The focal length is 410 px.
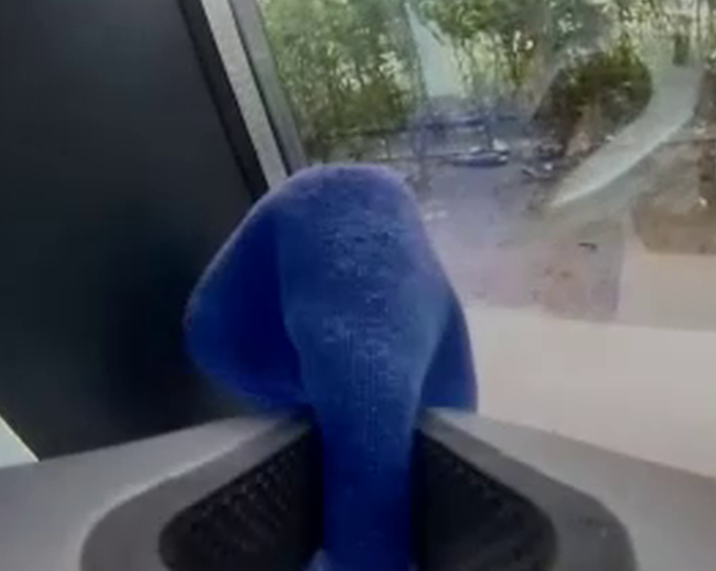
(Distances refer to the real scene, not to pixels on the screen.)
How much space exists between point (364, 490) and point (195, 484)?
3.9 cm

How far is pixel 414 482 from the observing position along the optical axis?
0.306 ft

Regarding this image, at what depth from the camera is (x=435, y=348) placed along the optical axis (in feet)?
0.338

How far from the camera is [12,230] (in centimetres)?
10.9

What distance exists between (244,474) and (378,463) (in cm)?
3.0

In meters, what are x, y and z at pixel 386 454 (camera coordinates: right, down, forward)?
(0.006, 0.038, 0.092)

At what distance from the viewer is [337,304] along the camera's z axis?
0.321ft

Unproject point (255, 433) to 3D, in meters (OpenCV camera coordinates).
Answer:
(-0.022, 0.032, 0.089)

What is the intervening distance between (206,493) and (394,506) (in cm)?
4.5

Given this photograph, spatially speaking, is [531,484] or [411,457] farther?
[411,457]

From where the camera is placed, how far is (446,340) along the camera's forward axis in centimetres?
10.6

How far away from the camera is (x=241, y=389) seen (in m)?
0.117

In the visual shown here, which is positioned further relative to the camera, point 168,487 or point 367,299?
point 367,299

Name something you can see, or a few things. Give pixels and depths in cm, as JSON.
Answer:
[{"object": "blue cloth", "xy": [334, 307], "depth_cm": 9.8}]

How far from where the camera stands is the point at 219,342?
113 mm

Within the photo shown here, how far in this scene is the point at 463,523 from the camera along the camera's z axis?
8.1 cm

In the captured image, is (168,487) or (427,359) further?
(427,359)

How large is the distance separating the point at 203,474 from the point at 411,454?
45mm
